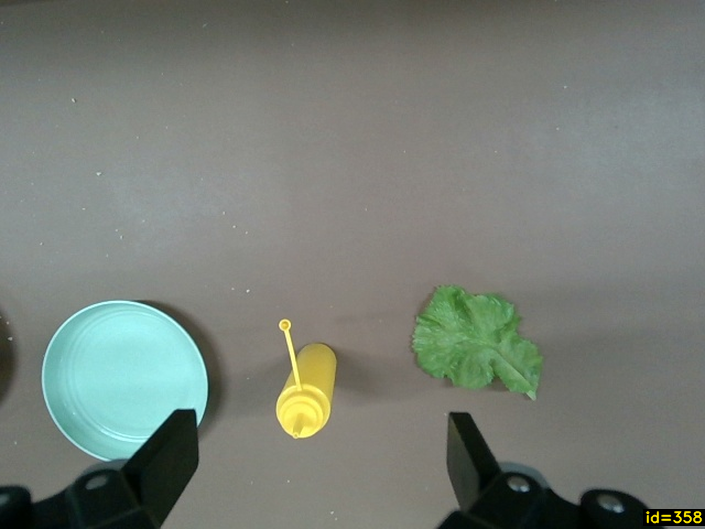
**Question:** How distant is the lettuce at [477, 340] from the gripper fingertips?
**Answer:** 35.9cm

